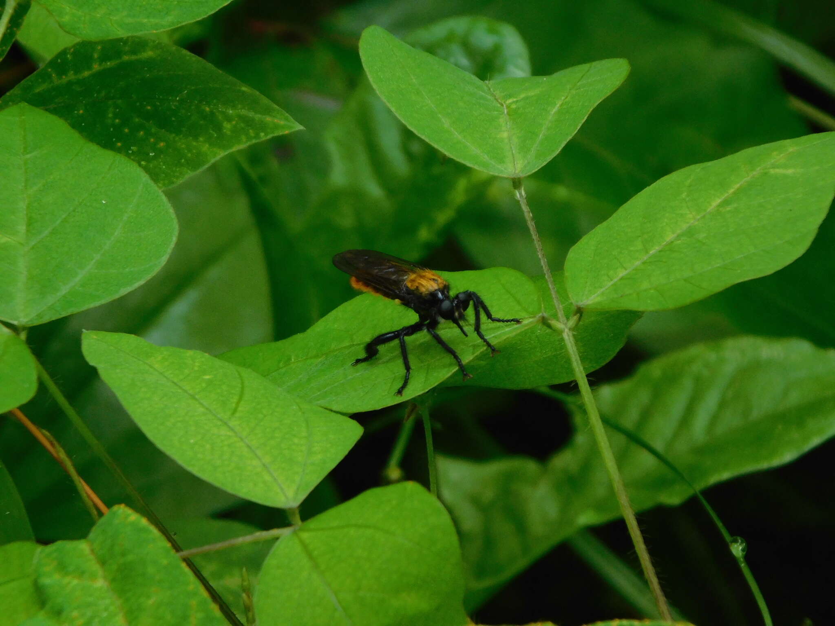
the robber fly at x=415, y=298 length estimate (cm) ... 3.1
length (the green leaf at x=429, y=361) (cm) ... 5.8
